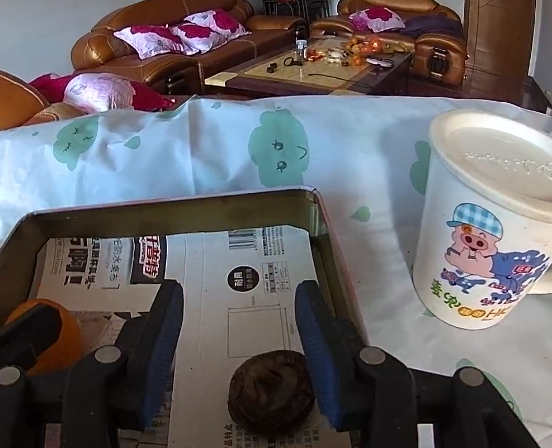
> Farther one, pixel [91, 305] or pixel [98, 80]? Reply in plain English.
Of pixel [91, 305] and pixel [98, 80], the camera is farther from pixel [98, 80].
> Let me know the depth of pixel [78, 306]. Use m. Reply in plain English.
Pixel [78, 306] is at a depth of 0.188 metres.
> how much behind pixel [46, 394] is pixel [191, 428]
Use m. Reply in plain English.
Measured from the camera, pixel [191, 428] sits behind pixel [46, 394] by 0.075 metres.
> the depth at pixel [492, 13], in m? Reply in plain English.
The z-distance from the camera to pixel [492, 13] is 2.785 metres.
> Pixel [219, 282] — depth, in m? Reply in plain English.
Measured from the camera, pixel [219, 282] is 0.205 metres away.
> Measure the straight-line distance from pixel [98, 80] to pixel [219, 282]. Use m. Reply in plain English.
Going straight from pixel [98, 80] to pixel [219, 282] covers 1.327 metres.
> Straight-line distance, pixel [191, 428] to pixel [78, 306], in m? Reply in plain English.
The distance of pixel [191, 428] from pixel [78, 306] is about 0.109 metres.
